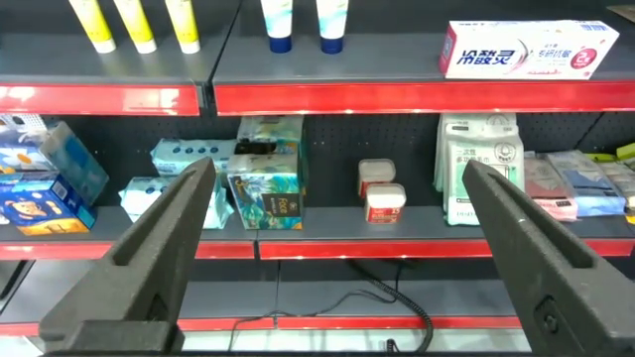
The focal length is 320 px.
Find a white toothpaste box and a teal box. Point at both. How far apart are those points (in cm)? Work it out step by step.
White toothpaste box: at (494, 50), depth: about 40.2 cm
Teal box: at (263, 178), depth: about 60.1 cm
Offset in the image plane: about 35.9 cm
Depth offset = 60.1 - 40.2 = 19.9 cm
Straight-line distance = sqrt(offset in the image plane^2 + depth offset^2) = sqrt(35.9^2 + 19.9^2) = 41.0 cm
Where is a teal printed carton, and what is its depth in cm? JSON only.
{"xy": [45, 207], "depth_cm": 66.5}
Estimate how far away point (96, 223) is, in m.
0.74
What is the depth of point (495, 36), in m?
0.39
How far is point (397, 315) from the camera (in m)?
0.96
